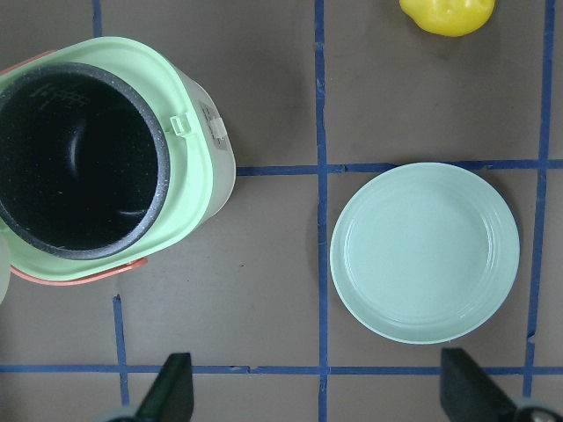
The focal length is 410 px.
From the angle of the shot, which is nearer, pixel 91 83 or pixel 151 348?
pixel 91 83

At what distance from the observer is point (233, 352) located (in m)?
0.496

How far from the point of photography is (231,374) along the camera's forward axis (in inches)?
19.70

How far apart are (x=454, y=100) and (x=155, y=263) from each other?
0.386 meters

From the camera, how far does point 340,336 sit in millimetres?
486

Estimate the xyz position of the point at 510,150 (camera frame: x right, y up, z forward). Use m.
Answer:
(0.248, 0.066, 0.446)

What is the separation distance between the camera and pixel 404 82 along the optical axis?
443mm

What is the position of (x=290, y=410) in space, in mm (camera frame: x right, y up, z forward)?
(9, -245, 502)

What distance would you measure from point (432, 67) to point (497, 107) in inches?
3.27

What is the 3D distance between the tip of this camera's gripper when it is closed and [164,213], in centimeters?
18.1

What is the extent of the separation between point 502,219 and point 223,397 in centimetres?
38.8

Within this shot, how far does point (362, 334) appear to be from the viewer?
1.587ft

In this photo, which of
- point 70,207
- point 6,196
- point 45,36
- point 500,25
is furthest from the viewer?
point 45,36

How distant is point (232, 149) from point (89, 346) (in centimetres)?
30.4

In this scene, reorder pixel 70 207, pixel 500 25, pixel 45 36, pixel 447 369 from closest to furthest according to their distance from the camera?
pixel 447 369, pixel 70 207, pixel 500 25, pixel 45 36

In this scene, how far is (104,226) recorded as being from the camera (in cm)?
36.9

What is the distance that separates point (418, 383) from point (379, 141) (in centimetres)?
29.1

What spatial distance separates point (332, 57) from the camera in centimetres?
44.4

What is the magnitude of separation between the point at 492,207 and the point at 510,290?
10.4 cm

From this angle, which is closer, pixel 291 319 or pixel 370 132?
pixel 370 132

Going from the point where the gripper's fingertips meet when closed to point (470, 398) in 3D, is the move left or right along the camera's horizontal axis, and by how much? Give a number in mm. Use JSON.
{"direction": "right", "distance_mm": 45}

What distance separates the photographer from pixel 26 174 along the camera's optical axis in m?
0.332

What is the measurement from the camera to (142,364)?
50.6cm

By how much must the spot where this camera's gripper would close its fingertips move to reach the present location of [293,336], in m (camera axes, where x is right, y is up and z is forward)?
(0.000, -0.092, 0.329)

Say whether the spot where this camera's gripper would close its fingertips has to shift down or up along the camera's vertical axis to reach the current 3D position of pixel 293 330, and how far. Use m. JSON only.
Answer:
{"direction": "down", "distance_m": 0.085}

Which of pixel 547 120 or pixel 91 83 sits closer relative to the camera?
pixel 91 83

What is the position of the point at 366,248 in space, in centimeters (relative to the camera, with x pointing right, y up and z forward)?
(9.3, -4.2, 46.0)
